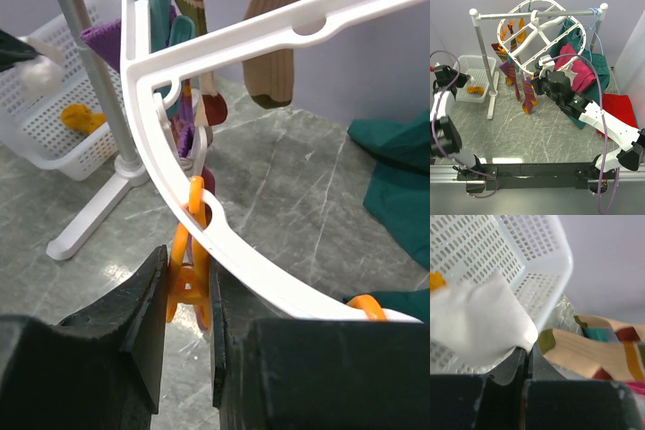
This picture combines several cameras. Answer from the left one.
nearest pick (point column 97, row 124, the orange clip at column 193, row 269): The orange clip at column 193, row 269
nearest pick (point column 56, row 140, point column 130, row 296): Point column 130, row 296
camera depth of point column 0, row 88: 57.8 centimeters
camera depth of point column 232, row 125: 62.1 centimeters
estimated 3D distance, point column 0, row 88 to the orange clip at column 193, row 269: 62.2 centimeters
range to point column 298, row 99: 62.4 centimeters
